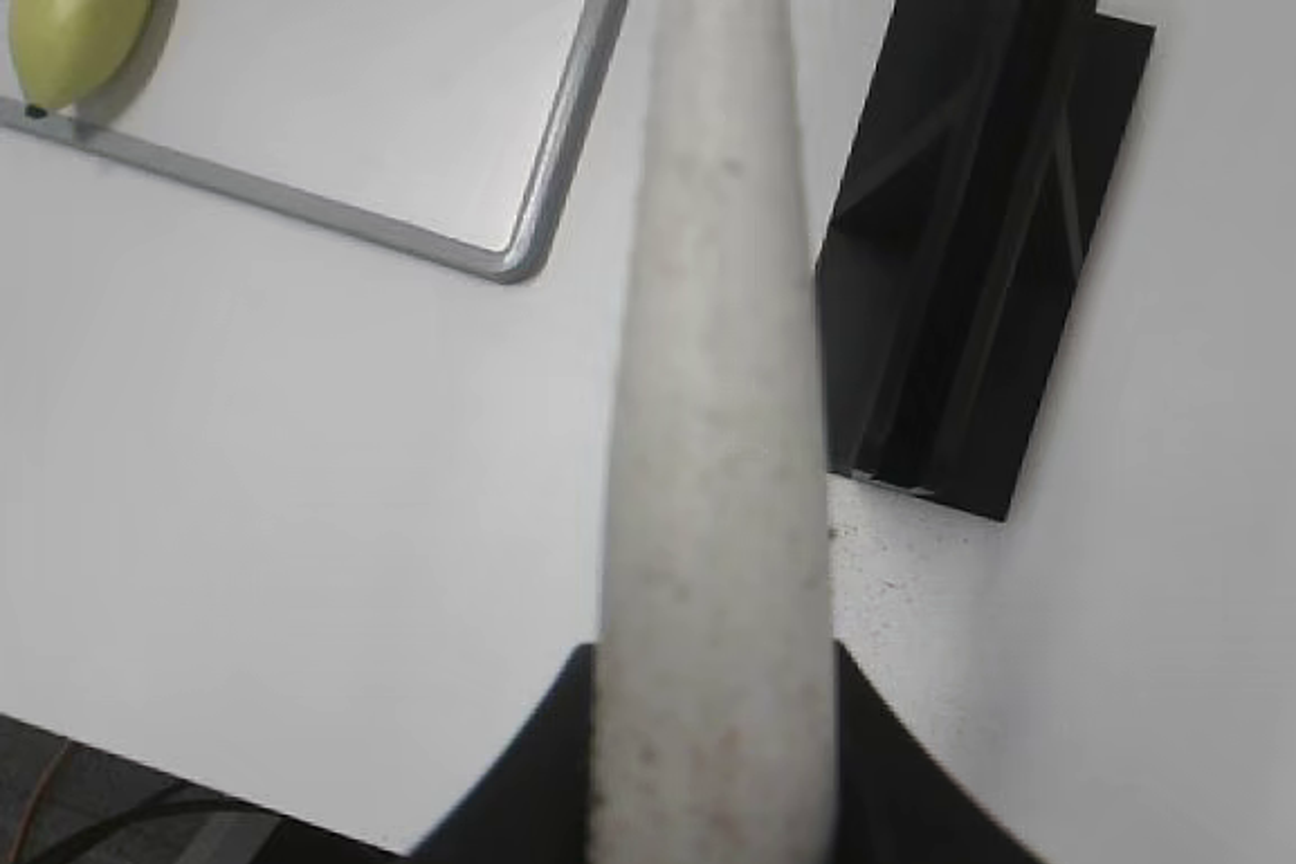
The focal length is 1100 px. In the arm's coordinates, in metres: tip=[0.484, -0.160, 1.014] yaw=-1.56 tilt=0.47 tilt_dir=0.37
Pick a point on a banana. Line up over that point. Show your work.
Banana: pixel (72, 46)
Going straight down, the gripper lands at: (712, 728)
Offset right in the image ~ -0.229 m
Offset up in the image ~ 0.168 m
Image right, in the arm's axes = (cos(yaw), sin(yaw)) = (cos(-1.56), sin(-1.56)) = (0.011, -1.000)
Image up, in the arm's axes = (-sin(yaw), cos(yaw)) = (1.000, 0.011)
Move = offset right * image right + offset up * image up = -0.229 * (0.011, -1.000) + 0.168 * (1.000, 0.011) = (0.165, 0.231) m
Goal = tip + move = (0.484, -0.160) + (0.165, 0.231) = (0.649, 0.071) m
Length of the move = sqrt(0.165**2 + 0.231**2) = 0.284 m
Lined up to begin with (within 0.02 m)? 0.284 >= 0.02, so no
